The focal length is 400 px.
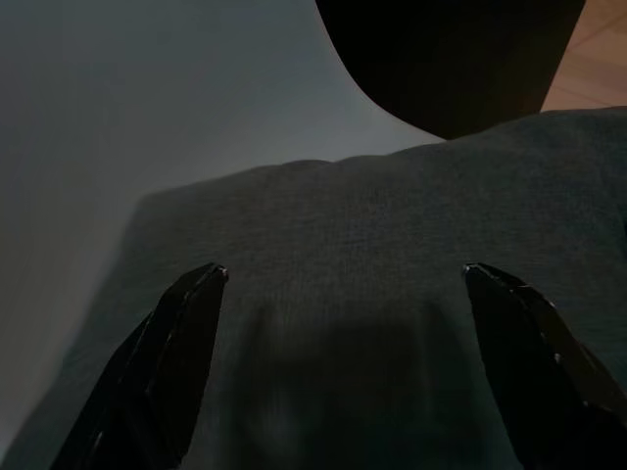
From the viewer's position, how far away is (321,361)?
0.137 meters

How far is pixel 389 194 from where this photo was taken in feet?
0.616

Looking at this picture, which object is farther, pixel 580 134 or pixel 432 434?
pixel 580 134

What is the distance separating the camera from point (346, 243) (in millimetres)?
170

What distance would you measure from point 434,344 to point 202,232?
12.2 cm

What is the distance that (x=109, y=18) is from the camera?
0.230 m

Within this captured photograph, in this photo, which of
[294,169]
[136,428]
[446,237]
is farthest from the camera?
[294,169]

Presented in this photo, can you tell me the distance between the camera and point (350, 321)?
0.144 meters

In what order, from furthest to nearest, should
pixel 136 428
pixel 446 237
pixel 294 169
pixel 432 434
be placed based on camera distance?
1. pixel 294 169
2. pixel 446 237
3. pixel 432 434
4. pixel 136 428

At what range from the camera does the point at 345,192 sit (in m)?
0.196

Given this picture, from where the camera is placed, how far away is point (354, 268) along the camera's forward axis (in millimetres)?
159

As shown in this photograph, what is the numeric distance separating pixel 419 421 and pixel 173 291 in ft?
0.276

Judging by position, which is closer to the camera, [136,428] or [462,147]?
[136,428]

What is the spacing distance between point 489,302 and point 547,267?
2.41 inches

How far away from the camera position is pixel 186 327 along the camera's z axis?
0.280ft

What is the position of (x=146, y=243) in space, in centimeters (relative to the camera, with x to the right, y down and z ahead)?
(-9.1, 0.7, 21.4)

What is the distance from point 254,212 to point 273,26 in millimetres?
189

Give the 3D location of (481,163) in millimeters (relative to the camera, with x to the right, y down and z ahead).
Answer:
(78, -31, 188)

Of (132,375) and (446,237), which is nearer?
(132,375)

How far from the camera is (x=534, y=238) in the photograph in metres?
0.153

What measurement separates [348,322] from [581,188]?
11.1cm

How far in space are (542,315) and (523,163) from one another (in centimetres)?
12.1

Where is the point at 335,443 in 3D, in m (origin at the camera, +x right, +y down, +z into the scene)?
(0.006, 0.067, 0.124)
